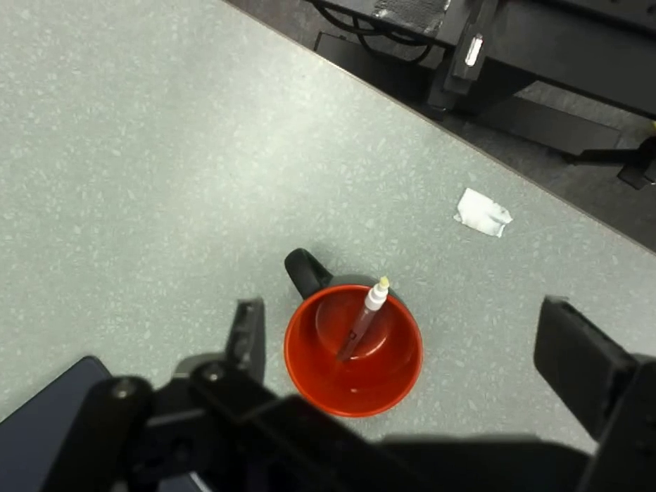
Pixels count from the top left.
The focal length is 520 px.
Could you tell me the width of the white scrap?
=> About 0.025 m.
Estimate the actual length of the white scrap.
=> I make the white scrap about 0.039 m.
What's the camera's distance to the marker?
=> Around 0.330 m.
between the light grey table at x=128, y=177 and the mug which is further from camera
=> The light grey table is further.
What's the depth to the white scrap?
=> I'd estimate 0.389 m.
